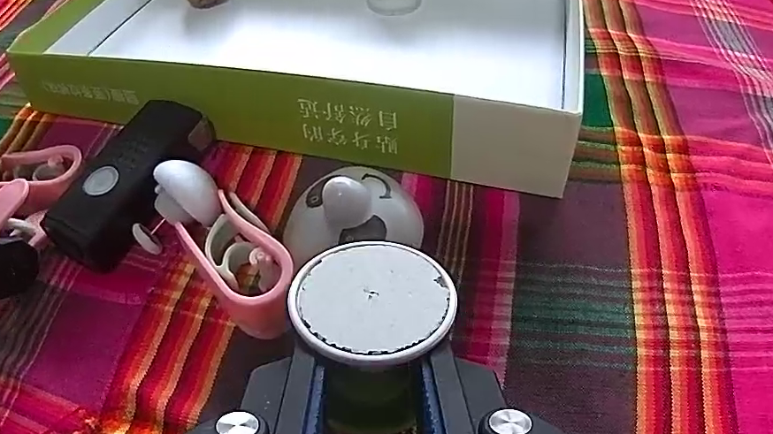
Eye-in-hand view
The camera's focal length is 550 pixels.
Please give distance of the black remote seen at (91, 223) from the green-sided box seen at (449, 99). Use mm.
Answer: about 115 mm
Tell me how wide the white round lid seen at (371, 302) is. Use mm.
Answer: about 34 mm
If I'm looking through this camera, how far away is the green-sided box seen at (449, 99) (mm)?
Answer: about 155 mm
